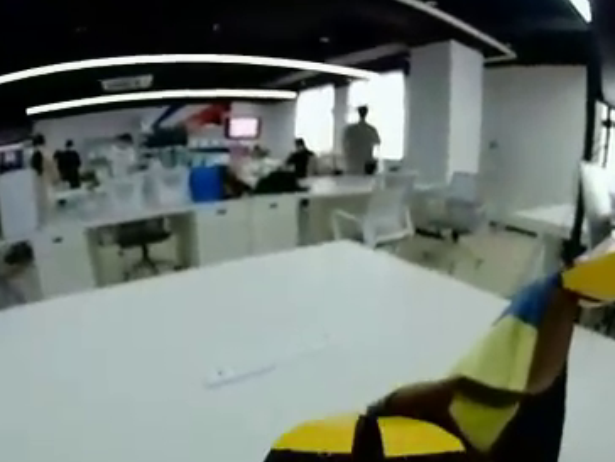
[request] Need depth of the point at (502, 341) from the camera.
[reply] 0.15 m
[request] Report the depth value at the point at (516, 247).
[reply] 3.88 m
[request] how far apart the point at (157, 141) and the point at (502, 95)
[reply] 6.09 m
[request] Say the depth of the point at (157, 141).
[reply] 6.47 m
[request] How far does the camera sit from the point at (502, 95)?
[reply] 4.45 m
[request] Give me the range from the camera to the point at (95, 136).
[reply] 6.65 m
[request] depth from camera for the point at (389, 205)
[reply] 2.64 m
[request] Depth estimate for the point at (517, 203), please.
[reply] 4.50 m
